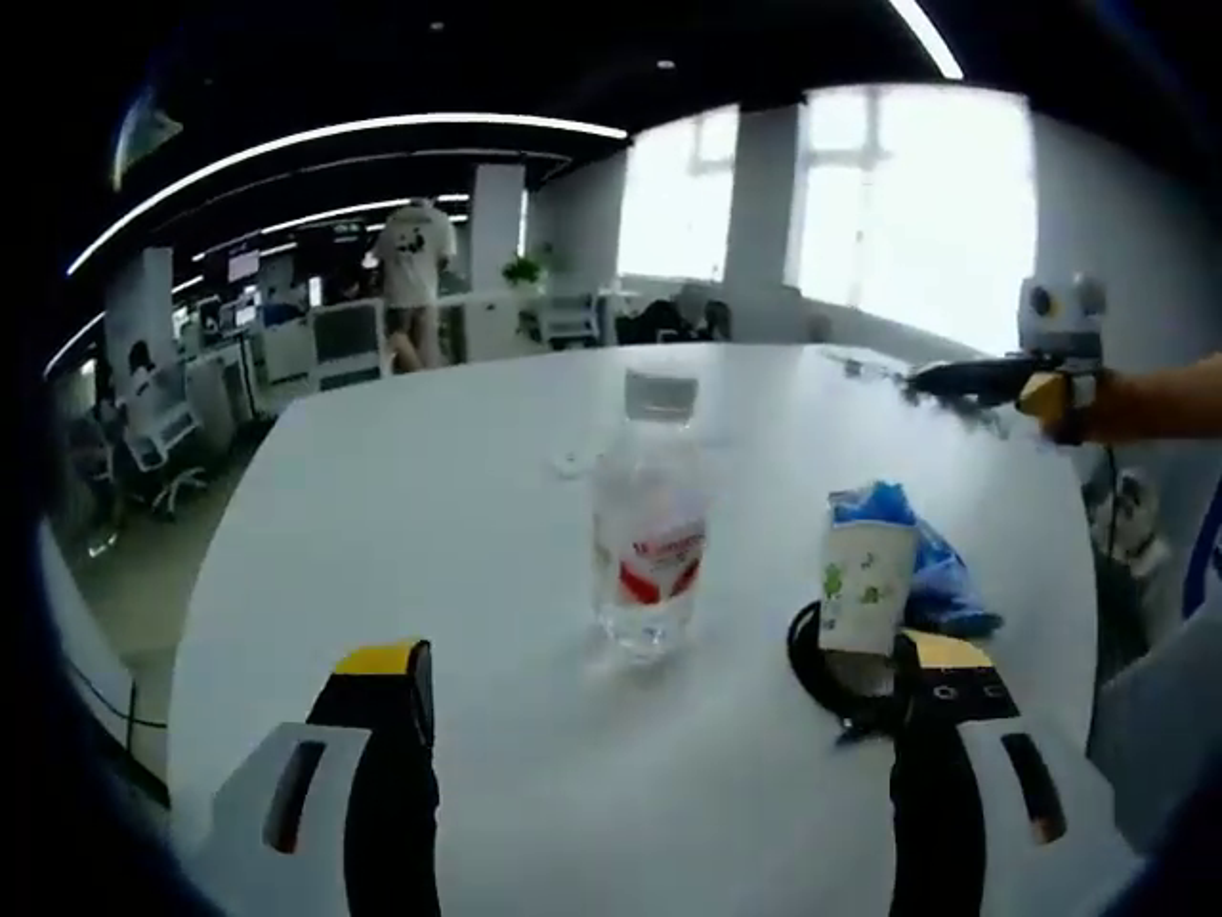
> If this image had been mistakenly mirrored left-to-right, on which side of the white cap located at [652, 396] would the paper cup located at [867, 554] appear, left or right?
left
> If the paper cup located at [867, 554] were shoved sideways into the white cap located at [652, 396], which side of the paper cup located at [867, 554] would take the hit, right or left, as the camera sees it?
left
